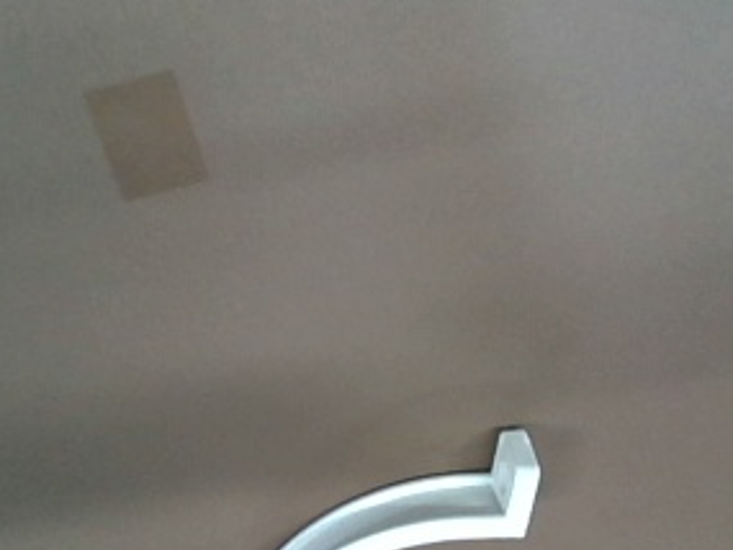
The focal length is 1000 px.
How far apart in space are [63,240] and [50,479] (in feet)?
0.244

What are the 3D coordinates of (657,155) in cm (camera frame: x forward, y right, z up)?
(28.6, 8.3, 3.4)

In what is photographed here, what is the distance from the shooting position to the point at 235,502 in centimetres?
30.7

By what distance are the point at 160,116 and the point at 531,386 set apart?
0.132 m

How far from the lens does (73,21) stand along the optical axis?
0.868 feet

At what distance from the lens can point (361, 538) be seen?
0.294m

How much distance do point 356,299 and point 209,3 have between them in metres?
0.087

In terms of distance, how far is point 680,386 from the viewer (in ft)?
1.011

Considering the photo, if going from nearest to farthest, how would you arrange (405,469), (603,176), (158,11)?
(158,11) < (603,176) < (405,469)

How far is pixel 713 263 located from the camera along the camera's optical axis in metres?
0.297

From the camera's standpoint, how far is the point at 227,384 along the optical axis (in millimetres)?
296

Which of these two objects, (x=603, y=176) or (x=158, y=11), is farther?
(x=603, y=176)

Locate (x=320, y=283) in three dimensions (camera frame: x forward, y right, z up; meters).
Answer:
(0.289, -0.013, -0.003)

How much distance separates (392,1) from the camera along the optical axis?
0.881ft

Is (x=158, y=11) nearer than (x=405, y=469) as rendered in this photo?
Yes

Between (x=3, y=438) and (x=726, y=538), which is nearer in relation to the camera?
(x=3, y=438)

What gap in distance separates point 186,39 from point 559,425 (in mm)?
156

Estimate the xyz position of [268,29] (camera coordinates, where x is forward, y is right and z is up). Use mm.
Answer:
(269, -25, 62)

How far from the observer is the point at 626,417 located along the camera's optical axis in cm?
31.0

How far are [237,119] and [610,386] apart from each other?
5.39 inches

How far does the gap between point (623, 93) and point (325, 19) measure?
8.4 centimetres

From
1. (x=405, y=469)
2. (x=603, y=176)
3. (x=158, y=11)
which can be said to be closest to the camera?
(x=158, y=11)

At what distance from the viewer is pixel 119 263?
283mm
